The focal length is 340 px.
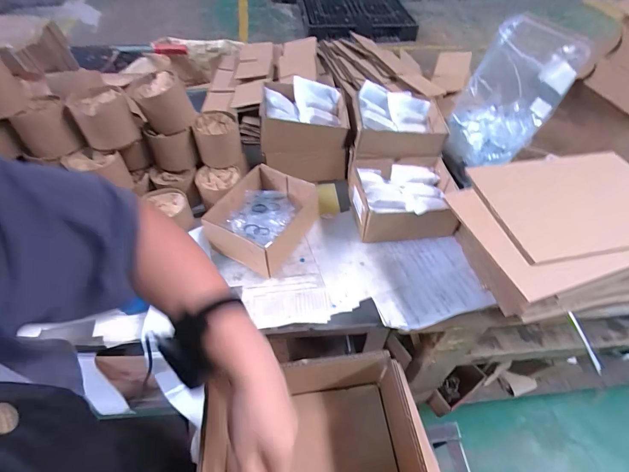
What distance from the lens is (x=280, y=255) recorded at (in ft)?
1.95

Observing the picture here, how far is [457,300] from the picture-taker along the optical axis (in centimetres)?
60.8

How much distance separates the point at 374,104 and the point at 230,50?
758 millimetres

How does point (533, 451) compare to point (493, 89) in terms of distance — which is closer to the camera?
point (493, 89)

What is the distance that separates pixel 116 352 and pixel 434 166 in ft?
2.64

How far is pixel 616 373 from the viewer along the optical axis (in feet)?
3.63

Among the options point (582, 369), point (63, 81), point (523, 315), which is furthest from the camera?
point (582, 369)

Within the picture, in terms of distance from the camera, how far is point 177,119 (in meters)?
0.65

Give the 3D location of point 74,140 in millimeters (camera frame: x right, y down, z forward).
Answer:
(-445, -177, 625)

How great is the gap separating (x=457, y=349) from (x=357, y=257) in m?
0.30

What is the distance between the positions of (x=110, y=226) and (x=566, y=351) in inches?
35.99

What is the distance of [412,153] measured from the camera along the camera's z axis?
713 millimetres

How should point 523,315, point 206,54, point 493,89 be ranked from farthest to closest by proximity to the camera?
point 206,54, point 493,89, point 523,315

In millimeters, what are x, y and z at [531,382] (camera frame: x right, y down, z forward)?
(662, 446, 1027)

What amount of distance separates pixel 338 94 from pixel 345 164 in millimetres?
166

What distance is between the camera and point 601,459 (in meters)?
1.08

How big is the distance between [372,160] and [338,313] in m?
0.34

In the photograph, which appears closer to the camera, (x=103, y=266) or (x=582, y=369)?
(x=103, y=266)

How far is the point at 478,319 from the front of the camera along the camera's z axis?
0.59 m

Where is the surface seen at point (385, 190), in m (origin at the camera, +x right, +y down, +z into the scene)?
(0.149, -0.096, 0.704)

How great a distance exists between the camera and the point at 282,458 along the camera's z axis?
0.32 metres

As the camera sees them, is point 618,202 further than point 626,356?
No

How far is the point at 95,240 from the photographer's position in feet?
0.87
